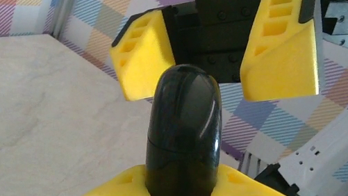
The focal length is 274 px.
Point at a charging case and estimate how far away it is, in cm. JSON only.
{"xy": [183, 136], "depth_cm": 6.8}
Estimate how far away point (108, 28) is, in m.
0.884
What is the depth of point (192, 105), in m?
0.071
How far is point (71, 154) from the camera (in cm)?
48.7
